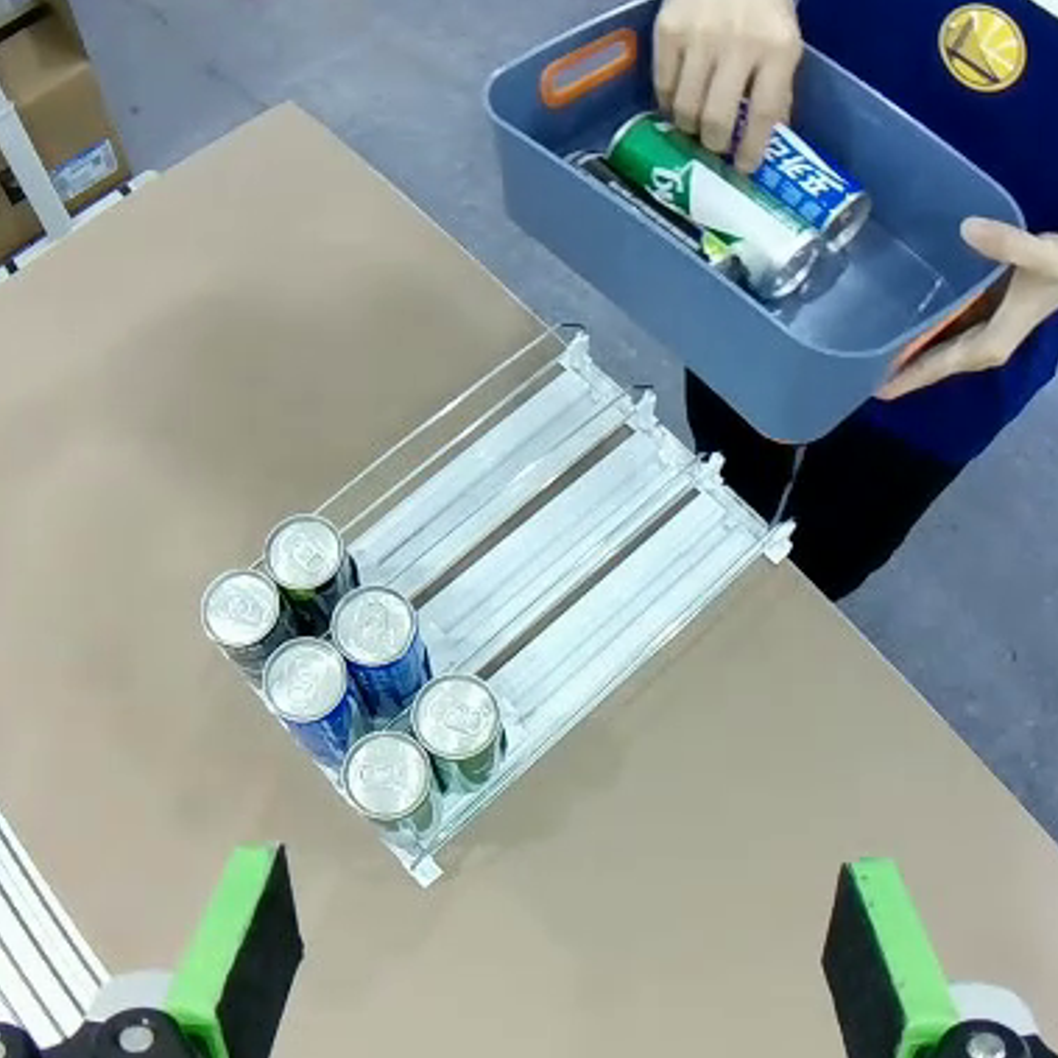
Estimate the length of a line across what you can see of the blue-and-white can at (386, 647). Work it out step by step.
Real size ≈ 4.7 cm
Opposite edges: (348, 664), (419, 633)
Apparent size = √((419 - 348)² + (664 - 633)²) = 77 px
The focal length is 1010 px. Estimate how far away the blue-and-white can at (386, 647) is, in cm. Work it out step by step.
Distance = focal length × real size / apparent size = 1010 × 4.7 / 77 = 61.6 cm
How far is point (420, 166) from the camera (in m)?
1.987
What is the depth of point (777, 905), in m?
0.685
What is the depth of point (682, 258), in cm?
51.0
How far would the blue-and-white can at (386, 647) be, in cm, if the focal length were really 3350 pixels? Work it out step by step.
Distance = focal length × real size / apparent size = 3350 × 4.7 / 77 = 204.5 cm
